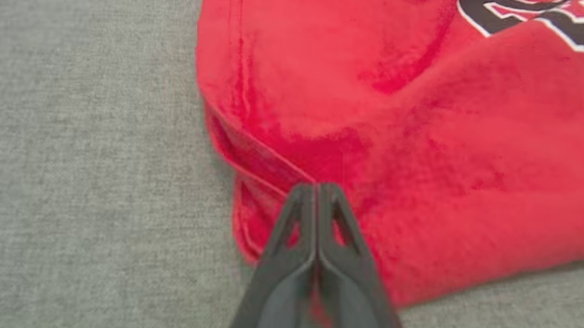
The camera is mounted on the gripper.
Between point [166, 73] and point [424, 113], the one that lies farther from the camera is point [166, 73].
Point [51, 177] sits 12.9 centimetres from the camera.
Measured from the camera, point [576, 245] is 12.1 centimetres away.
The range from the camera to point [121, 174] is 13.2 centimetres.
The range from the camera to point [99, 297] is 11.0 centimetres.
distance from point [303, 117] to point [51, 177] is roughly 8.3 centimetres
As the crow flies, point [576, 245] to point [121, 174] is 14.5 centimetres.
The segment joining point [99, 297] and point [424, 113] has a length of 11.3 centimetres.
